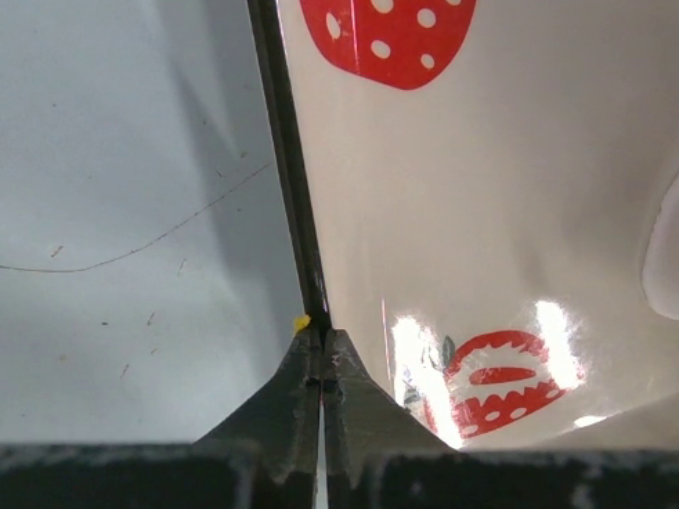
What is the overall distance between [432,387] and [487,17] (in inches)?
4.38

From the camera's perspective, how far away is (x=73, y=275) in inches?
5.52

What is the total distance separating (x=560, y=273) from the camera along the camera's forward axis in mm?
182

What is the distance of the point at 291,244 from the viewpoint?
15.4cm

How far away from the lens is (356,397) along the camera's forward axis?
97 millimetres

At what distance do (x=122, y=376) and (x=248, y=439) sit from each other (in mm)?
92

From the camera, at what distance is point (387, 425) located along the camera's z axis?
86mm

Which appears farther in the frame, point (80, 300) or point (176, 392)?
point (176, 392)

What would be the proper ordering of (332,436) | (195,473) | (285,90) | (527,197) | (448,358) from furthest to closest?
(448,358) > (527,197) > (285,90) > (332,436) > (195,473)

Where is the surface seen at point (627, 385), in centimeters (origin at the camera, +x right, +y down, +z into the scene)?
(10.8, 4.9, 22.3)

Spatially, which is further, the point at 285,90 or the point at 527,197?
the point at 527,197

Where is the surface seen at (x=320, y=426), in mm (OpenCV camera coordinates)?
(-3, 26, 88)

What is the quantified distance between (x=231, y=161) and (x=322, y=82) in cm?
2.8

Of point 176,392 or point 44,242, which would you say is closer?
point 44,242

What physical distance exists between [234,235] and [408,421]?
0.248 ft

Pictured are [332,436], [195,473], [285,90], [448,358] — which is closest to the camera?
[195,473]

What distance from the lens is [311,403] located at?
0.312 feet

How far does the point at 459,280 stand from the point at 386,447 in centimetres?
10.1

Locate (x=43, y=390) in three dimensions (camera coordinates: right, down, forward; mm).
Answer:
(-77, 36, 153)

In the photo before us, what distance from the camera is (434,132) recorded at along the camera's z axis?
0.479ft

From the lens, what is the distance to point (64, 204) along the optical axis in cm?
13.1

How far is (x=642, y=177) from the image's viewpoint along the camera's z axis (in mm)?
173

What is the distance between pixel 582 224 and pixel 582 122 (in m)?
0.033
